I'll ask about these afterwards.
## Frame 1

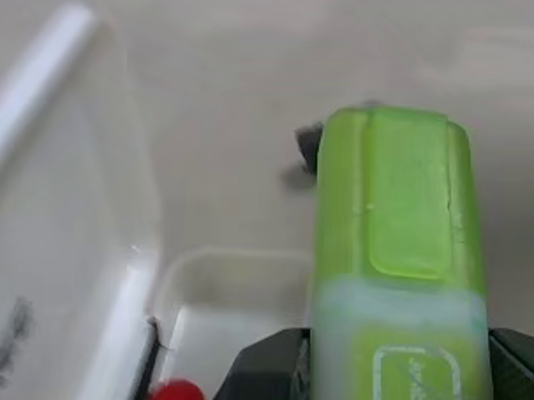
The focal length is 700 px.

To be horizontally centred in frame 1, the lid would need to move left.
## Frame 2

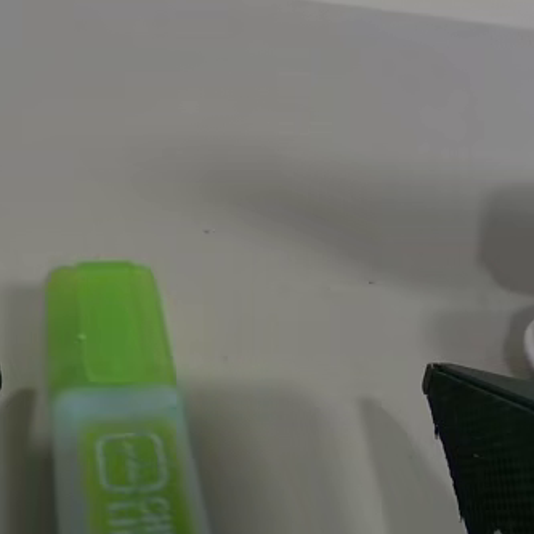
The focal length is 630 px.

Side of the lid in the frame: left.
